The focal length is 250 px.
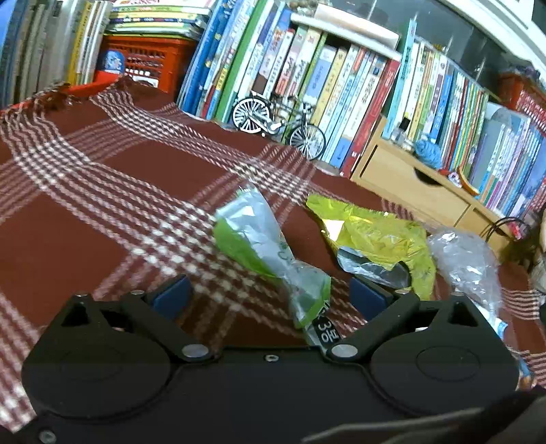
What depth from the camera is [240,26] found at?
35.7 cm

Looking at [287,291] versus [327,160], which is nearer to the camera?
[287,291]

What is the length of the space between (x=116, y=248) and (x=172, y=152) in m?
0.159

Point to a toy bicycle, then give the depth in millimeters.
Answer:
[276,123], 432 millimeters

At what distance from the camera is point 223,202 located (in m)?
0.240

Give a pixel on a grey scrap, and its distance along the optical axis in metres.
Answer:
[372,266], 0.182 metres

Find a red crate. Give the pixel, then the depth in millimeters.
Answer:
[143, 61], 387 millimeters

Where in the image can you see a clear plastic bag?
[468,260]

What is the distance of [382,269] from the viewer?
17.3cm

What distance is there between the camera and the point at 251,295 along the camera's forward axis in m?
0.167

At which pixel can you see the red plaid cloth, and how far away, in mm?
[102, 191], 190 mm

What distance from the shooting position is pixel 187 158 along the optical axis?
0.928 ft

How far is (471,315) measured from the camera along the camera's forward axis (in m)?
0.064

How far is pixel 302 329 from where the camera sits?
15.8cm

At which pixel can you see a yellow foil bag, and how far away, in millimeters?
(379, 232), 223 millimeters

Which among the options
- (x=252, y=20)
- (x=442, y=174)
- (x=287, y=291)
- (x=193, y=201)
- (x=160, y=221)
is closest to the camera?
(x=287, y=291)

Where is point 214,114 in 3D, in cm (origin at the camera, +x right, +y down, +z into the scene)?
(-10.8, -19.1, 45.1)

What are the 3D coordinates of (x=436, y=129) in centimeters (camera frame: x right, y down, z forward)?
(33.1, -17.0, 41.1)

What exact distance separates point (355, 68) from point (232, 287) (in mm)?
411

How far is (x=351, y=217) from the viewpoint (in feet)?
0.831

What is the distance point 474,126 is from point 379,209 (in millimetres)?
312

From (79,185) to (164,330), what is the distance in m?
0.192

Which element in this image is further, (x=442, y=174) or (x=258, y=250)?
(x=442, y=174)
